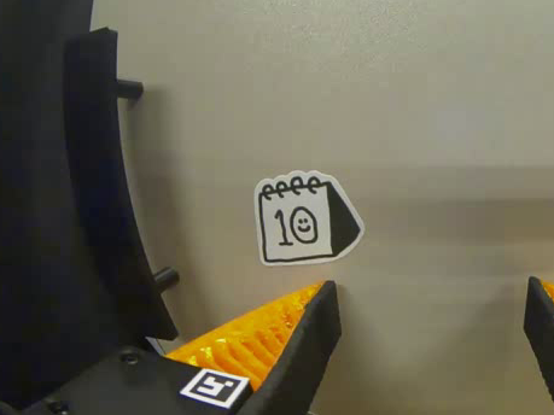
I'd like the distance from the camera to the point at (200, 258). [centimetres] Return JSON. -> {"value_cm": 17.5}
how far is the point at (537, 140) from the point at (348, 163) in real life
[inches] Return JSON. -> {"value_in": 2.9}
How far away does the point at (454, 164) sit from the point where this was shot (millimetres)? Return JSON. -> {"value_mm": 129}
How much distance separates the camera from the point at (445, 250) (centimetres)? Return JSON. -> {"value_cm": 13.8}
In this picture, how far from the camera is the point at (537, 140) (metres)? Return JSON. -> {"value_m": 0.116}
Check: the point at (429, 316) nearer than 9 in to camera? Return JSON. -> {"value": true}
